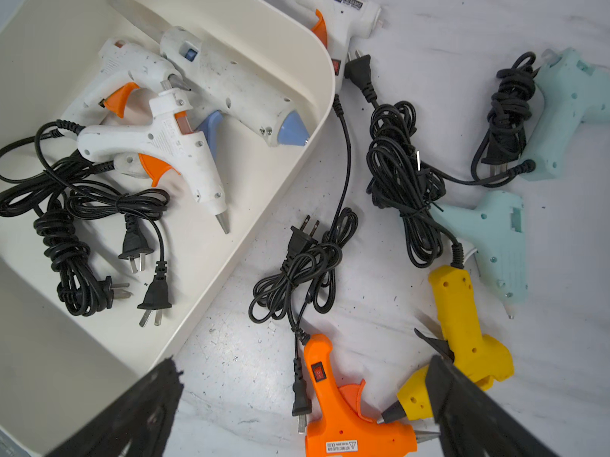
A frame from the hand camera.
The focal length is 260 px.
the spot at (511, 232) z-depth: 24 centimetres
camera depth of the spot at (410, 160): 24 centimetres
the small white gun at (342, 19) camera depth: 27 centimetres
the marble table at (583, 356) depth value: 25 centimetres
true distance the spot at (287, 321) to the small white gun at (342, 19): 30 centimetres
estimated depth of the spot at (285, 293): 24 centimetres
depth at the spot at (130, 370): 26 centimetres
